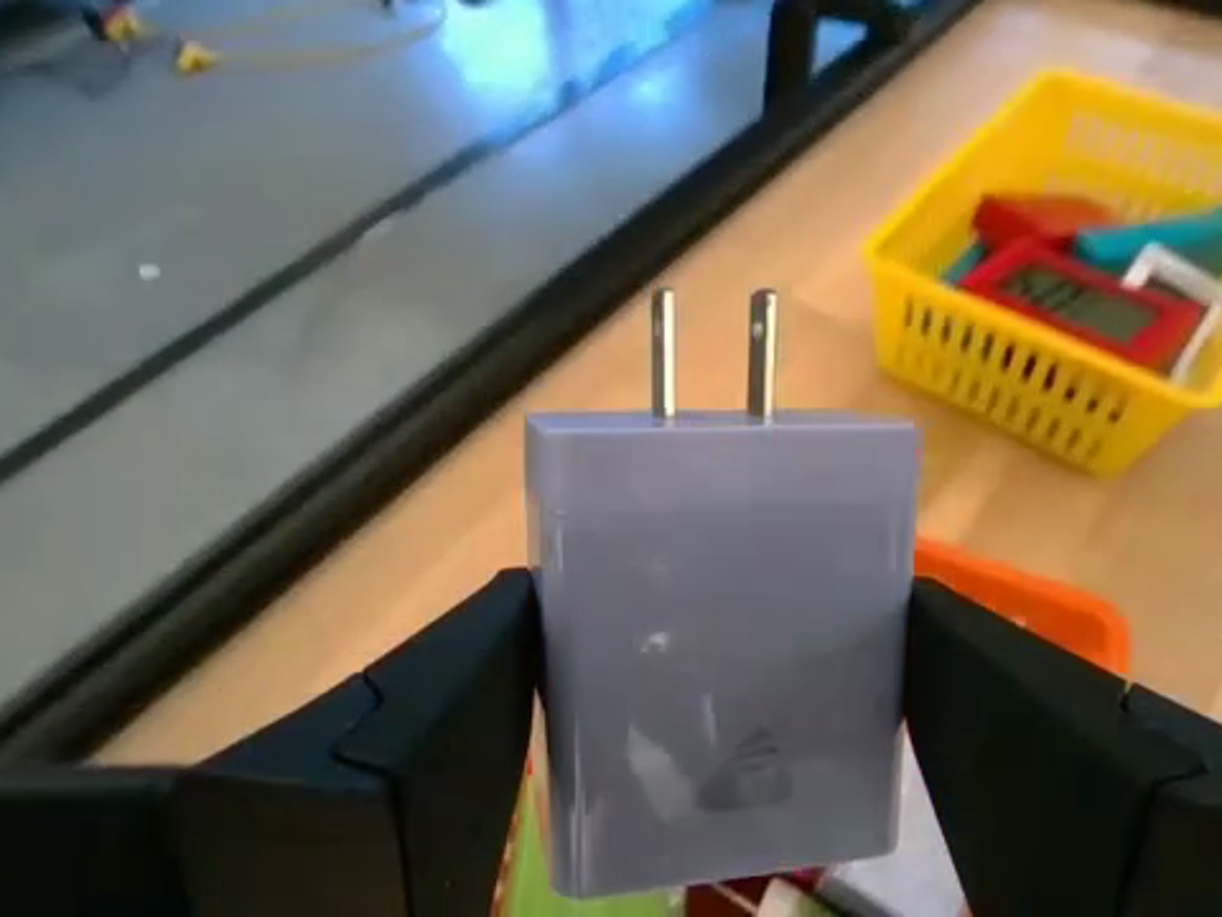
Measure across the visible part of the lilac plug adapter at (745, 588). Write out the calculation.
Real size: about 4.3 cm
Edges: (540, 597), (909, 582)
Size in the image = sqrt((909 - 540)^2 + (597 - 582)^2) = 369 px
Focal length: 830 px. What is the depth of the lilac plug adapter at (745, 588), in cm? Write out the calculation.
Distance = focal length * real size / size in the image = 830 * 4.3 / 369 = 9.7 cm
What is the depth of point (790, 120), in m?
0.399
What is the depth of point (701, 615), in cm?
9.3
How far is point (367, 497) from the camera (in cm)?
28.1
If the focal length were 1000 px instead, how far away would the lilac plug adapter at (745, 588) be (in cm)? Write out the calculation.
Distance = focal length * real size / size in the image = 1000 * 4.3 / 369 = 11.7 cm
